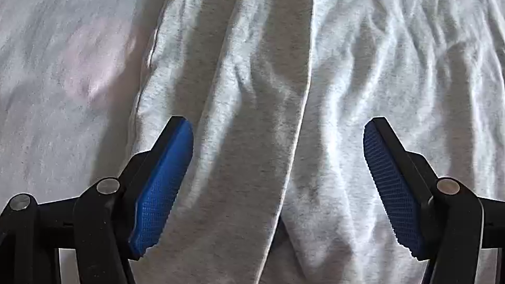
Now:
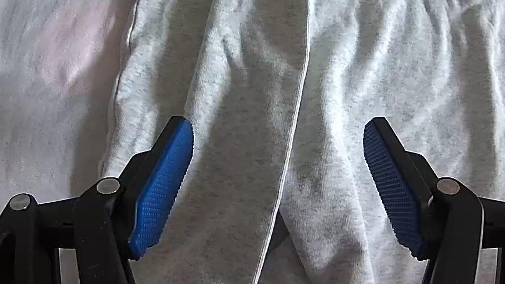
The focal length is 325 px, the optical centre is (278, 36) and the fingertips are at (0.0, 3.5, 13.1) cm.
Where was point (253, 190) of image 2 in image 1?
[258, 196]
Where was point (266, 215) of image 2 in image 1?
[270, 218]
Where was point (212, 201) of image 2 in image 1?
[221, 207]
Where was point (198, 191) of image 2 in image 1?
[208, 198]
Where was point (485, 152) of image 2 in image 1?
[465, 174]
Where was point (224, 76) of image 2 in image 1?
[235, 99]
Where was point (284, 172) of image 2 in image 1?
[286, 182]
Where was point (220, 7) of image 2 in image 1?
[233, 37]
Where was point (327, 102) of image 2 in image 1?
[324, 124]
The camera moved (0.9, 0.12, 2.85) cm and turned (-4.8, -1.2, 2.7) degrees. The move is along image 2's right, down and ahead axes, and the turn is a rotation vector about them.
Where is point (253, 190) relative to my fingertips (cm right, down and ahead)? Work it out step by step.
Match in image 1: (258, 196)
Lens distortion: too large to triangulate
Depth ~ 15.0 cm
Right of the camera ~ -1.2 cm
Down from the camera ~ 7.7 cm
From the fingertips = (right, down, depth) - fingertips = (-1.2, 7.7, 15.0) - (0.0, 3.5, 13.1) = (-1.2, 4.2, 1.9) cm
If I closed now, would that point be between the fingertips? no
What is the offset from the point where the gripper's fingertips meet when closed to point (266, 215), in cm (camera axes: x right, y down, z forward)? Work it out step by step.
Match in image 1: (270, 218)
Lens distortion: too large to triangulate
Depth ~ 14.3 cm
Right of the camera ~ -0.6 cm
Down from the camera ~ 8.8 cm
From the fingertips = (right, down, depth) - fingertips = (-0.6, 8.8, 14.3) - (0.0, 3.5, 13.1) = (-0.6, 5.3, 1.2) cm
If I closed now, would that point be between the fingertips? no
